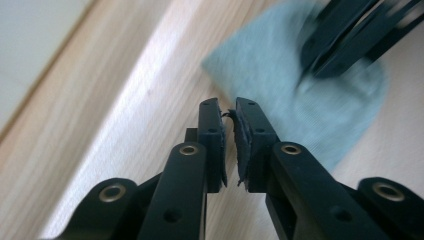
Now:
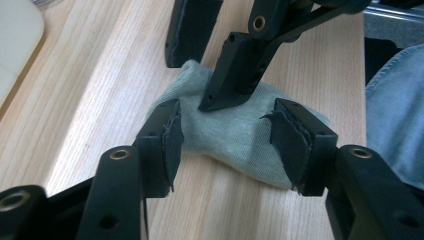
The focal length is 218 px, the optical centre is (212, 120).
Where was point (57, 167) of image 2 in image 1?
[118, 108]
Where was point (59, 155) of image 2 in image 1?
[121, 96]
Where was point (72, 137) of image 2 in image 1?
[135, 80]
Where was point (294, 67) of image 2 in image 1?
hidden
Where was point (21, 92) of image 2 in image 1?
[86, 26]
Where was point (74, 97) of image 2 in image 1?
[140, 40]
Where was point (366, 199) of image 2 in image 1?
on the gripper
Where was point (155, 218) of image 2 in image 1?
hidden
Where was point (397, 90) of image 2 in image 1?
out of view
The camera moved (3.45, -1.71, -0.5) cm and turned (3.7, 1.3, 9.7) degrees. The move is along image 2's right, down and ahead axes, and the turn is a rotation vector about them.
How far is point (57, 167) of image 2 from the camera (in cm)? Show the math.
Same point in image 1: (118, 108)
Lens distortion: small
Without the rotation = (118, 108) rotated by (-3.7, -1.3, -9.7) degrees = (113, 139)
Parallax in x = 113 - 57 = 56 px
Pixels from centre = 113 - 212 = -99 px
Depth = (focal length * move right - pixels from centre * move ahead) / parallax = (218 * 3.45 - (-99) * (-0.5)) / 56 = (752.1 - 49.5) / 56 = 702.6 / 56 = 12.5 cm
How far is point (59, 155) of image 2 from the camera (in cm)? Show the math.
Same point in image 1: (121, 96)
Lens distortion: small
Without the rotation = (121, 96) rotated by (-3.7, -1.3, -9.7) degrees = (114, 126)
Parallax in x = 114 - 59 = 55 px
Pixels from centre = 114 - 212 = -98 px
Depth = (focal length * move right - pixels from centre * move ahead) / parallax = (218 * 3.45 - (-98) * (-0.5)) / 55 = (752.1 - 49) / 55 = 703.1 / 55 = 12.8 cm
